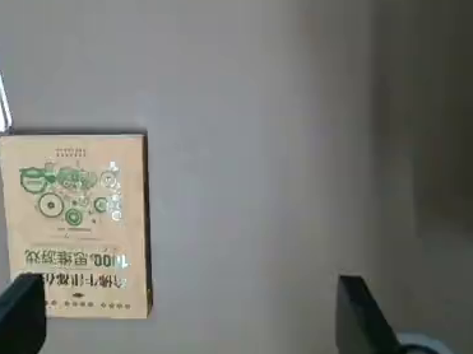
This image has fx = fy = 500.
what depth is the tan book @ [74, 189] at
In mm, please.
~590 mm
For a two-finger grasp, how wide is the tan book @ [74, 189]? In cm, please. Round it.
~17 cm
